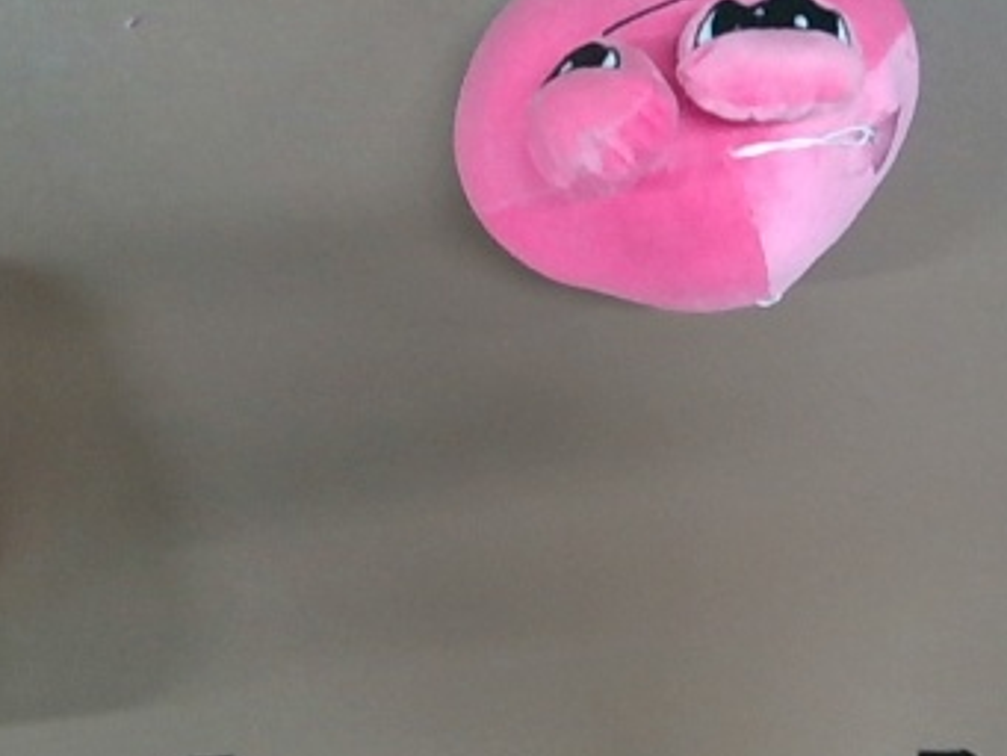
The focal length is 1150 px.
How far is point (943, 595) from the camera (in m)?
0.590
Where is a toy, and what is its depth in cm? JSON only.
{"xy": [680, 146], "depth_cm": 37.6}
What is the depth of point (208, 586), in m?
0.604
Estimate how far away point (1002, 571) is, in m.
0.585
